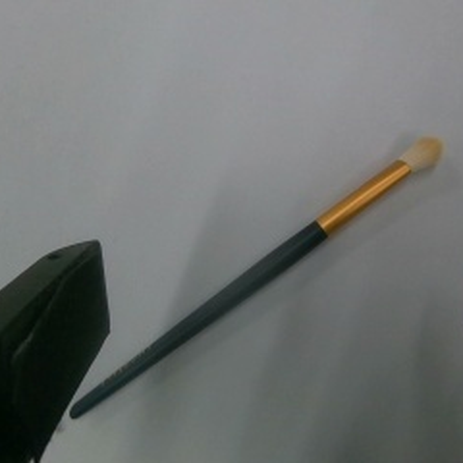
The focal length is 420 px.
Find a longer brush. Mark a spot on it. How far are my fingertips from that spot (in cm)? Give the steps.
Where the fingertips would meet: at (281, 259), depth ~ 11.4 cm
Longer brush: at (261, 263), depth ~ 14.7 cm
Forward = object depth - fingertip depth = 14.7 - 11.4 = 3.3 cm
Right of the fingertips ~ -0.4 cm
Down from the fingertips ~ 0.3 cm
Straight-line distance = sqrt(forward**2 + right**2 + down**2) = sqrt(3.3**2 + (-0.4)**2 + 0.3**2) = 3.3 cm
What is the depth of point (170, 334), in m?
0.148
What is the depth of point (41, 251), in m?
0.155
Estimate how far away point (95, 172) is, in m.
0.156
